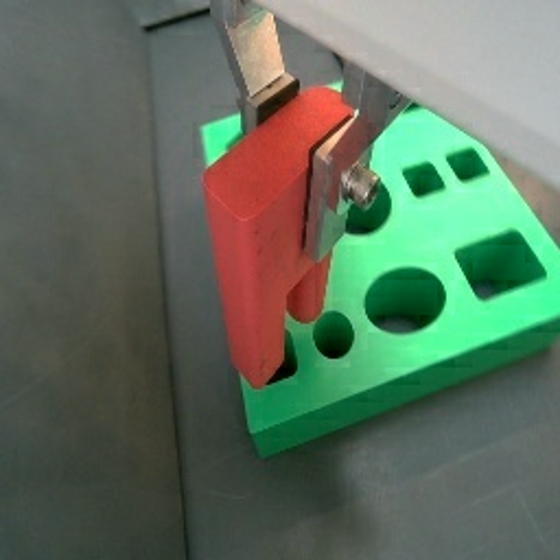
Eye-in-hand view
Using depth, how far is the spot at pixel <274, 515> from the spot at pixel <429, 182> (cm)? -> 23.4 cm
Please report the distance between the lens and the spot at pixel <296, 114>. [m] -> 0.133 m
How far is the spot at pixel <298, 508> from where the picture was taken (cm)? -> 22.9 cm
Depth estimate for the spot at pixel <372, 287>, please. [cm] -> 24.4 cm
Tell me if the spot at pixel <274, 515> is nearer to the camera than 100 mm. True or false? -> false
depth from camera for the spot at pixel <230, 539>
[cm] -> 22.5 cm
